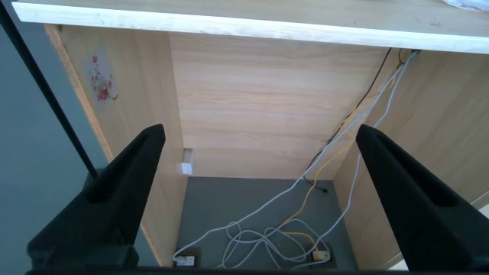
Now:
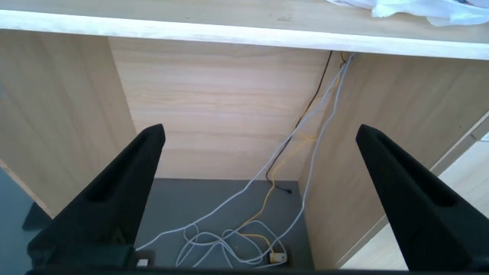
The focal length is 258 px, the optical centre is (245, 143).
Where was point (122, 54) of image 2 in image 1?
[181, 54]
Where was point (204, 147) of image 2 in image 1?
[246, 146]
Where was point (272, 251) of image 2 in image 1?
[316, 249]
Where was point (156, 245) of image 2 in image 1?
[202, 242]
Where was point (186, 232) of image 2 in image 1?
[229, 230]
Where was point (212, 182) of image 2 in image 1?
[248, 181]
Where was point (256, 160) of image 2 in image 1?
[295, 159]
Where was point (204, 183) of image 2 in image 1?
[241, 182]
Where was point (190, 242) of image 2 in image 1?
[234, 240]
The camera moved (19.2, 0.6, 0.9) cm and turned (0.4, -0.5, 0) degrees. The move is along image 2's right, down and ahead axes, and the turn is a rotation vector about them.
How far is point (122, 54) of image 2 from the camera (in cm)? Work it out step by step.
Same point in image 1: (181, 54)
Lens distortion: small
Corrected for the turn = (181, 54) rotated by (-0.4, 0.5, 0) degrees = (184, 56)
Disparity in x = 184 − 122 = 62 px
Pixels from centre = 184 − 245 = -61 px
Depth = (focal length × move right − pixels from centre × move ahead) ÷ disparity = (258 × 19.2 − (-61) × 0.9) ÷ 62 = (4953.6 − (-54.9)) ÷ 62 = 5008.5 ÷ 62 = 80.8 cm
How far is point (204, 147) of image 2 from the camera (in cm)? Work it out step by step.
Same point in image 1: (246, 146)
Lens distortion: small
Corrected for the turn = (246, 146) rotated by (-0.4, 0.5, 0) degrees = (248, 148)
Disparity in x = 248 − 204 = 44 px
Pixels from centre = 248 − 245 = 3 px
Depth = (focal length × move right − pixels from centre × move ahead) ÷ disparity = (258 × 19.2 − 3 × 0.9) ÷ 44 = (4953.6 − 2.7) ÷ 44 = 4950.9 ÷ 44 = 112.5 cm
